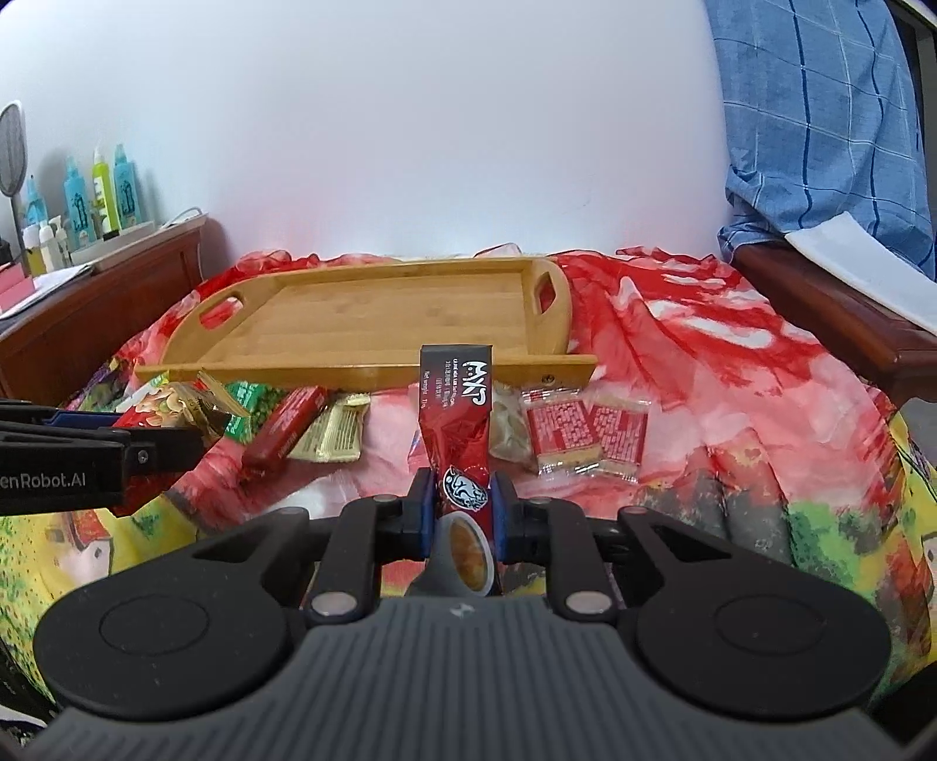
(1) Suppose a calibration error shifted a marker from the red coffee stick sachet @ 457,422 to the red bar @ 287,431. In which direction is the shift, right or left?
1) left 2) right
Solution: 1
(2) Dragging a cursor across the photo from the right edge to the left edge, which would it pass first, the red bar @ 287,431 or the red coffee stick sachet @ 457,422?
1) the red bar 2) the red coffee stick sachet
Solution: 2
